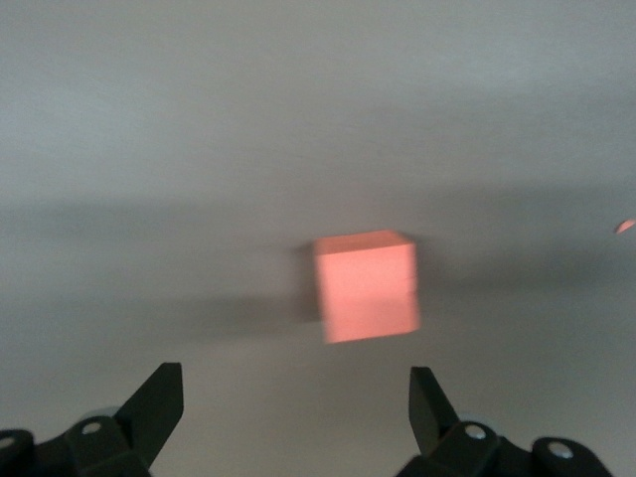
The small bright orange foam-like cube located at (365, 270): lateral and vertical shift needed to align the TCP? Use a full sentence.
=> Pointing the fingers straight at the small bright orange foam-like cube located at (365, 270) calls for a shift of 3.9 centimetres right and 3.6 centimetres up.
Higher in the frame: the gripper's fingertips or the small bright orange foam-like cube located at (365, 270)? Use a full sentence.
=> The small bright orange foam-like cube located at (365, 270) is higher in the frame.
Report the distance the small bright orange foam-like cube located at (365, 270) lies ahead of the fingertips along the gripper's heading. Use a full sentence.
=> The approach depth from the fingertips to the small bright orange foam-like cube located at (365, 270) is about 9.1 centimetres.
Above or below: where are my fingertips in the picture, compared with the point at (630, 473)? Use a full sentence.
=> In the picture, the fingertips are above the point at (630, 473).
